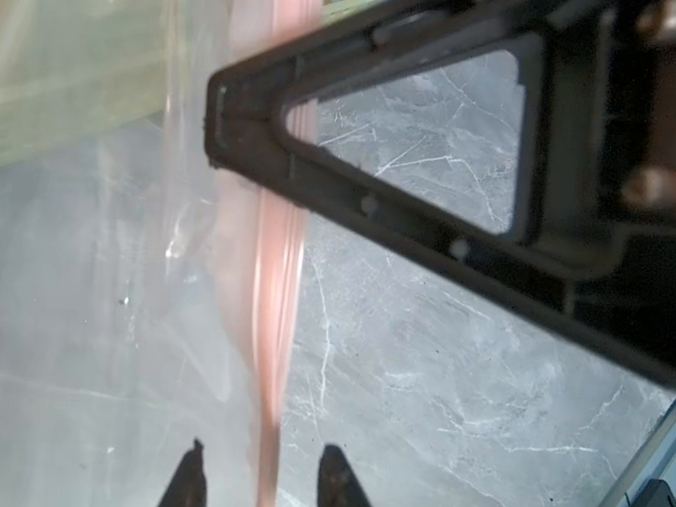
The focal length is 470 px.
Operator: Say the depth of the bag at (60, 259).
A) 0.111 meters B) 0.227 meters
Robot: B
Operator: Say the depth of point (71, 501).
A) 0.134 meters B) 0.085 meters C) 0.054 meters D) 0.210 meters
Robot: D
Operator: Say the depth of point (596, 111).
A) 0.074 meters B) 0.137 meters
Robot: A
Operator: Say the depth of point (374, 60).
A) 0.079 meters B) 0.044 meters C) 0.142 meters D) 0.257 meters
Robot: A
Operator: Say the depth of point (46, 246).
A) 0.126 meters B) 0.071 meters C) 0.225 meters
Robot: C
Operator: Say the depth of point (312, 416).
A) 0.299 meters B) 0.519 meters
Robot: A
